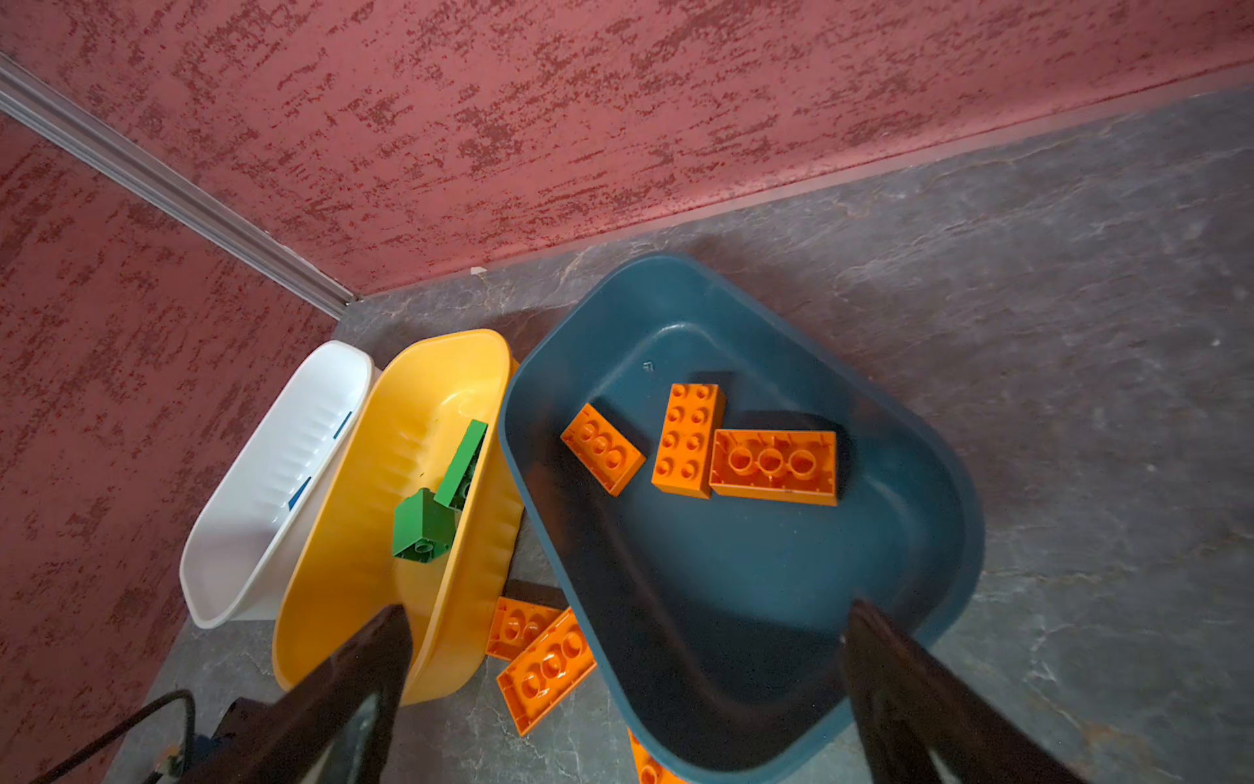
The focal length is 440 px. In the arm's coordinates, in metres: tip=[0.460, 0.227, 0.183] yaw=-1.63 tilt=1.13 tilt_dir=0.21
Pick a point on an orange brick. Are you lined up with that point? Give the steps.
Orange brick: pixel (694, 406)
Going straight down, the gripper lands at: (782, 667)
Error right in the image ~ -0.021 m
Error up in the image ~ 0.130 m
Image right, in the arm's axes = (cos(yaw), sin(yaw)) = (cos(-1.63), sin(-1.63)) = (-0.059, -0.998)
Image up, in the arm's axes = (-sin(yaw), cos(yaw)) = (0.998, -0.059)
Move = error right * image right + error up * image up = -0.021 * (-0.059, -0.998) + 0.130 * (0.998, -0.059) = (0.131, 0.013) m
New position = tip + move = (0.460, 0.227) + (0.131, 0.013) = (0.591, 0.240) m
Length of the move = sqrt(0.131**2 + 0.013**2) = 0.132 m
Lined up (within 0.02 m)? 0.132 >= 0.02, so no
